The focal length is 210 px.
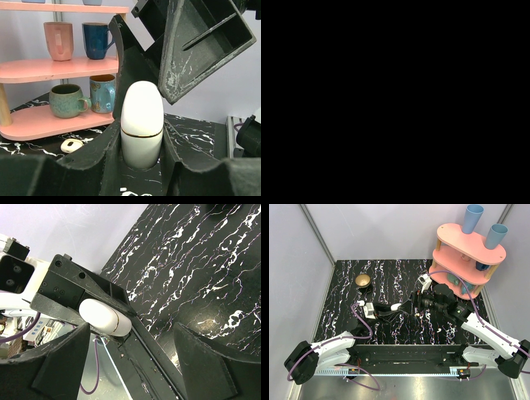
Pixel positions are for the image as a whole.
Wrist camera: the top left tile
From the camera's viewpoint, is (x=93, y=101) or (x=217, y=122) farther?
(x=217, y=122)

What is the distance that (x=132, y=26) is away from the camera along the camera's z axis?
2.492ft

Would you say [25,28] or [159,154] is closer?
[159,154]

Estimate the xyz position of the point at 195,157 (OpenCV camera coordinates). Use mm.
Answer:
(25, 23, 78)

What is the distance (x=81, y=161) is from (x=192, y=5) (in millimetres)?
128

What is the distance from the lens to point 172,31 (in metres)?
0.127

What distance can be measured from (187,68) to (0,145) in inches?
24.19

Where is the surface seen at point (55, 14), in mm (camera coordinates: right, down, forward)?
(-306, -341, 858)

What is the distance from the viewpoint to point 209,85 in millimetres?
752

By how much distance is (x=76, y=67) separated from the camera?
1.996 ft

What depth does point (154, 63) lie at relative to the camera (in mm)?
226

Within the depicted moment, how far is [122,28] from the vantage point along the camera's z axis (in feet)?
0.727

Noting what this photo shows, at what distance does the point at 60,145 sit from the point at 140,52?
0.454 metres

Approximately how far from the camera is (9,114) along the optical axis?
2.032ft

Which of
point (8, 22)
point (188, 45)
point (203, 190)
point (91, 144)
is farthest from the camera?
point (8, 22)

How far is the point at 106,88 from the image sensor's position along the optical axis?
643 mm

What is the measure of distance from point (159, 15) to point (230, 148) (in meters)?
0.511
